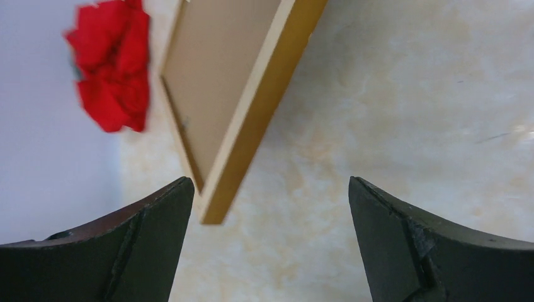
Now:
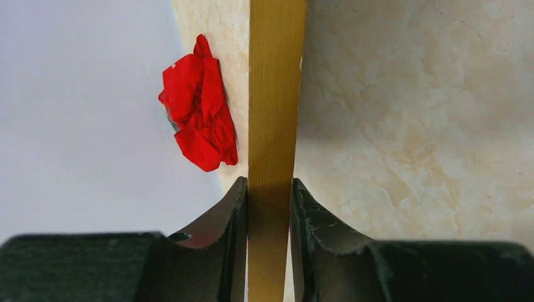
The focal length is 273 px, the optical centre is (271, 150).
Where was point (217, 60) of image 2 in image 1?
[148, 16]
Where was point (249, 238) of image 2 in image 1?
moved
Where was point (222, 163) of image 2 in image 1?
[125, 128]
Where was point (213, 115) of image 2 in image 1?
[128, 73]
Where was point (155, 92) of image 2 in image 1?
[62, 28]
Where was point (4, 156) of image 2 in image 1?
out of view
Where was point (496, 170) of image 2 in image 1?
[370, 173]
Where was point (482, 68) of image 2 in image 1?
[377, 89]
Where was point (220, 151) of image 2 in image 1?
[128, 114]
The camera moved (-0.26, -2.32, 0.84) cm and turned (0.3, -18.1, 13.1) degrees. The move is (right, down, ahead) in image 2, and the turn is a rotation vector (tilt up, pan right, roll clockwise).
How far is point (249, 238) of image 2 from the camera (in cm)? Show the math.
Same point in image 1: it moved, so can't triangulate
Depth ≈ 13.1 cm
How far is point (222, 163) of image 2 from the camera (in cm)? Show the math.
Same point in image 1: (125, 128)
Lens distortion: small
Without the rotation = (125, 128) rotated by (-0.3, 18.1, -13.1) degrees = (221, 153)
Parallax in y = 153 − 163 = -10 px
Pixels from centre = 153 − 150 = 3 px
Depth = (focal length × move down − pixels from centre × move ahead) / parallax = (273 × (-2.32) − 3 × 0.84) / (-10) = (-633.36 − 2.52) / (-10) = -635.88 / (-10) = 63.6 cm
